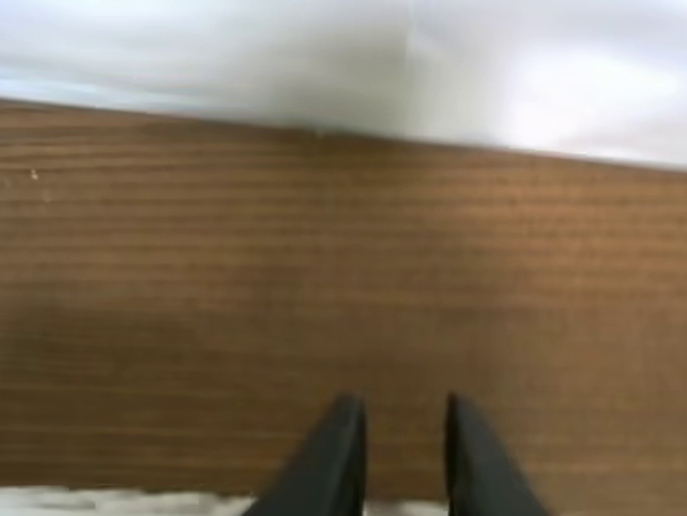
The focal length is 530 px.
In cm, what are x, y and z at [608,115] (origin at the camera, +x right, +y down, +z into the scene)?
(11.4, -6.1, 21.7)

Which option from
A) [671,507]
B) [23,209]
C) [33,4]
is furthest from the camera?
[23,209]

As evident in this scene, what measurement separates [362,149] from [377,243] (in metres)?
0.047

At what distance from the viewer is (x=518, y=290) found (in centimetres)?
21.5

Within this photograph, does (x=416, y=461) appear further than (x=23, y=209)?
No

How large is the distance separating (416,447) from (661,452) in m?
0.095

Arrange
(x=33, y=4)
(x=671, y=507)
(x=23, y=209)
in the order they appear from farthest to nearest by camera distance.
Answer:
(x=23, y=209) → (x=33, y=4) → (x=671, y=507)

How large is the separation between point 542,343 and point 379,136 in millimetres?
117

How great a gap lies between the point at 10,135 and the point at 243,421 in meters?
0.162

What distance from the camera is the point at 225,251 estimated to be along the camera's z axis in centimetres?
22.1

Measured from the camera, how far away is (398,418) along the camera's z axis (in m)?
0.194

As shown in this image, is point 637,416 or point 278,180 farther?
point 278,180

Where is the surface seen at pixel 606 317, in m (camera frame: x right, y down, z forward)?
(0.110, 0.025, 0.210)

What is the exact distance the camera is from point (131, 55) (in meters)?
0.222

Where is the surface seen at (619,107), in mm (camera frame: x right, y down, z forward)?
(116, -63, 211)

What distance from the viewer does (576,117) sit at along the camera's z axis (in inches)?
8.66

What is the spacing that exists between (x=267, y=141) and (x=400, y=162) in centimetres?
6.0

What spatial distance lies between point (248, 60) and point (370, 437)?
15.3 cm

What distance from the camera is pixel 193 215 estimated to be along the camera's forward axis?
227 mm

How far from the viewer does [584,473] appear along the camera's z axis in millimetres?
186

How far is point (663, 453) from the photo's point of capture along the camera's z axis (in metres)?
0.188

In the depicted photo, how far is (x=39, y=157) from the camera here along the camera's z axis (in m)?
0.240

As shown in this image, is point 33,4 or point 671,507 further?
point 33,4
